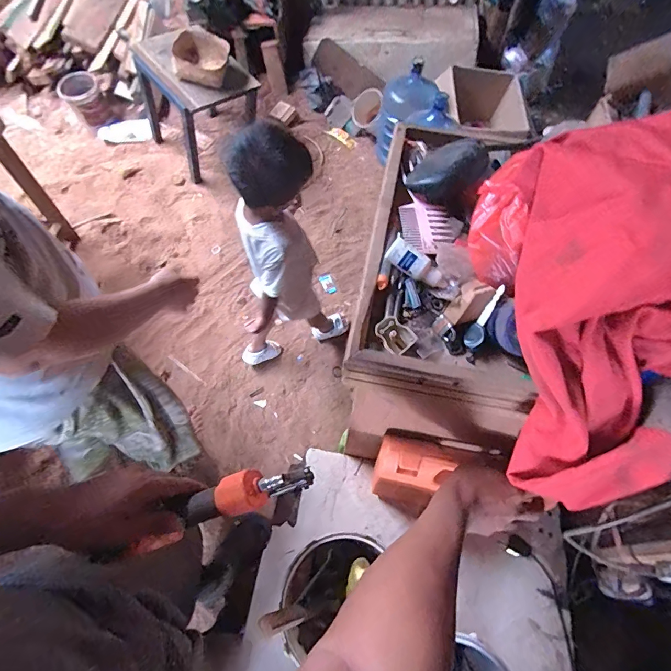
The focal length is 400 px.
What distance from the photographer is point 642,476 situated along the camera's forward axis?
0.359 metres

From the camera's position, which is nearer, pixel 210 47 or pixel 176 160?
pixel 210 47

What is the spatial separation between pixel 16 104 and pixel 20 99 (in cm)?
3.6

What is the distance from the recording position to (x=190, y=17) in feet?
5.775

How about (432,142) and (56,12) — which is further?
(56,12)

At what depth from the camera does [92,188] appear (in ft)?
6.156

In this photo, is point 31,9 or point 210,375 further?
point 31,9

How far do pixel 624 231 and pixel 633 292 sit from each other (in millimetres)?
50

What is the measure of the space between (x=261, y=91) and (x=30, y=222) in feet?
5.890

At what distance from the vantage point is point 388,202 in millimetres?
540

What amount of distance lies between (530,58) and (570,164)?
2.014 meters

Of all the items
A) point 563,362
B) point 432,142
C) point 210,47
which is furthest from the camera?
point 210,47

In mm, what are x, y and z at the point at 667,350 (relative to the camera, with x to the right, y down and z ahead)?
(280, 13, 339)

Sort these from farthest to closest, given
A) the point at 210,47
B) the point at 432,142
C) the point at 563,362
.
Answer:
the point at 210,47, the point at 432,142, the point at 563,362

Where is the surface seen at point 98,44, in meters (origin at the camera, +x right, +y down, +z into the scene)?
(-1.160, -1.421, 1.960)

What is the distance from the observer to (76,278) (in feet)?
2.403

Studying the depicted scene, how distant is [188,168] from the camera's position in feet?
6.355

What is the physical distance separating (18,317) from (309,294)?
0.808 meters

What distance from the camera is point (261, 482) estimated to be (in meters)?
0.450

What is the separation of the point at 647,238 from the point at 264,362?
4.511 ft

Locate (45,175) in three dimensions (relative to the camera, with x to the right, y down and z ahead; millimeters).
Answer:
(-1351, -744, 1867)

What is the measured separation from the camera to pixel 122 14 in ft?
6.328

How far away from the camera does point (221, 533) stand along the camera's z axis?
1.246 metres
